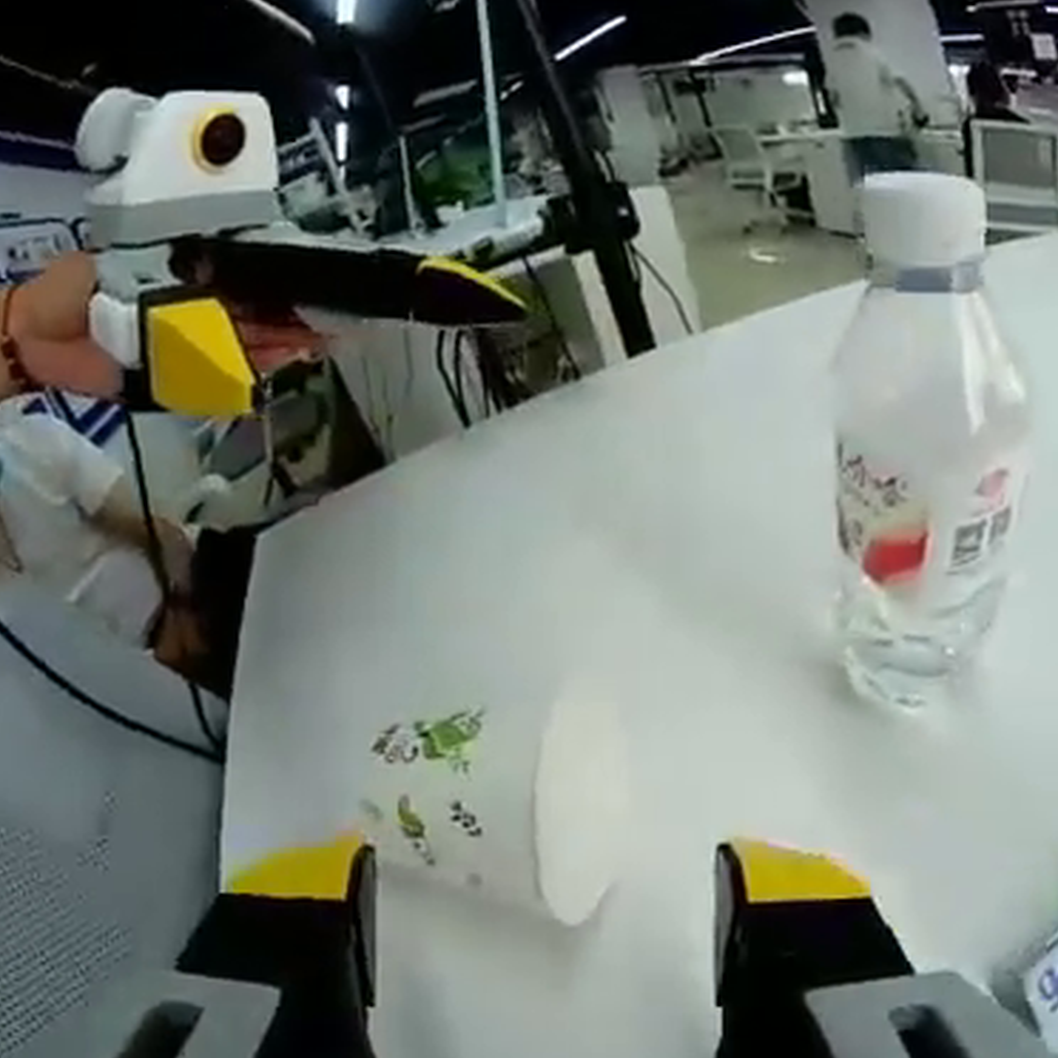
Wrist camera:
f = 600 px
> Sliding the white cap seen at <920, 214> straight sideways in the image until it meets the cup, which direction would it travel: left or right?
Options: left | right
left
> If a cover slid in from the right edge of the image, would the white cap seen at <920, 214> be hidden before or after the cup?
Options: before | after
before
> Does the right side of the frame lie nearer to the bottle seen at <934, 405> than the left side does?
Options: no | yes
yes
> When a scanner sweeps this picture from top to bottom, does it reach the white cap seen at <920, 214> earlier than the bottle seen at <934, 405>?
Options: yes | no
yes
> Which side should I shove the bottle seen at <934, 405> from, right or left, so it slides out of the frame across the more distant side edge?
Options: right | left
right
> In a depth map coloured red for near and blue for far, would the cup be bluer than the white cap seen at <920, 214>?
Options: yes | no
yes
